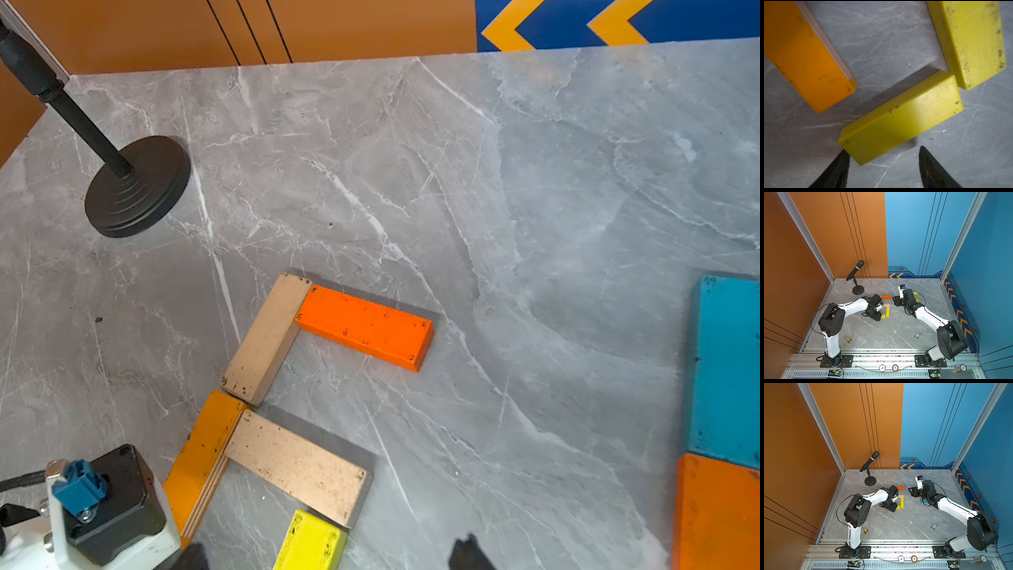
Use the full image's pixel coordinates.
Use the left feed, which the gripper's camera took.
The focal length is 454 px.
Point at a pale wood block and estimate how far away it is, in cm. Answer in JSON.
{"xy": [266, 339], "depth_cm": 31.0}
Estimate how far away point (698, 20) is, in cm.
33.3
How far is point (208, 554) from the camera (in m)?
0.270
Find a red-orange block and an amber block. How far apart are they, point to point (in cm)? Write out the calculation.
Red-orange block: at (363, 328), depth ~ 29.0 cm
Amber block: at (200, 462), depth ~ 28.3 cm
Difference across the image ~ 12.9 cm
Depth difference = 29.0 - 28.3 = 0.7 cm
Total distance = sqrt(difference across the image**2 + depth difference**2) = sqrt(12.9**2 + 0.7**2) = 12.9 cm
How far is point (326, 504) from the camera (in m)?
0.247
